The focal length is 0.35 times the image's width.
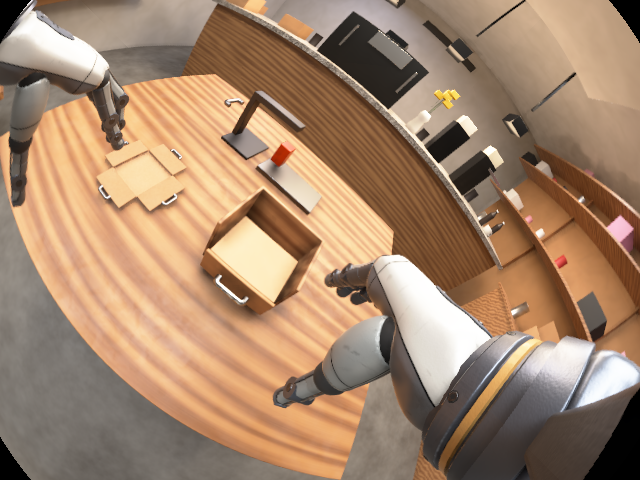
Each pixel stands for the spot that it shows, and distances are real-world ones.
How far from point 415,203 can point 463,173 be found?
631 mm

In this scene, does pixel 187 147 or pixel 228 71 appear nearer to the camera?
pixel 187 147

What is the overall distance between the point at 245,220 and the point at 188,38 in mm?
4267

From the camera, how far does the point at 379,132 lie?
1701 mm

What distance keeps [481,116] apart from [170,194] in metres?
5.08

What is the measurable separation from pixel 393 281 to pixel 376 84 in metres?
2.04

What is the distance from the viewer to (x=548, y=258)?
1525 mm

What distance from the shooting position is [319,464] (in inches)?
11.84

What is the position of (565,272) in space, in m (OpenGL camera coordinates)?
(2.852, -0.378, -1.489)

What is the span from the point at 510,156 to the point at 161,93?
5.55 meters

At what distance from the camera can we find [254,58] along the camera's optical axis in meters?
1.57

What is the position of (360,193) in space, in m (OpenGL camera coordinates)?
(0.382, 0.439, -2.086)

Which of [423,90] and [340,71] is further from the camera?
[423,90]

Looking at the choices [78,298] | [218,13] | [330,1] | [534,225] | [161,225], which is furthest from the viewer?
[330,1]

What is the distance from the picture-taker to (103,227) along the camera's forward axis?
29.0cm

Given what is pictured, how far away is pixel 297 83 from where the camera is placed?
164.0 cm

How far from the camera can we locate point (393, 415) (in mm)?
1338

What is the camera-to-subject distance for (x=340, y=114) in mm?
1711

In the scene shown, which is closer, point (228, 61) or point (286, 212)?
point (286, 212)

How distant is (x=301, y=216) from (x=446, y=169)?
15.213 ft

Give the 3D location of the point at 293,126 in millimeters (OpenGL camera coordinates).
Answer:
(-76, 325, -590)

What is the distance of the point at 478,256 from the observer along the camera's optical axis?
6.583 ft

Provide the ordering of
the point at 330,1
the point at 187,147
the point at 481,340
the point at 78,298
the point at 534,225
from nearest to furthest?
the point at 481,340 → the point at 78,298 → the point at 187,147 → the point at 534,225 → the point at 330,1
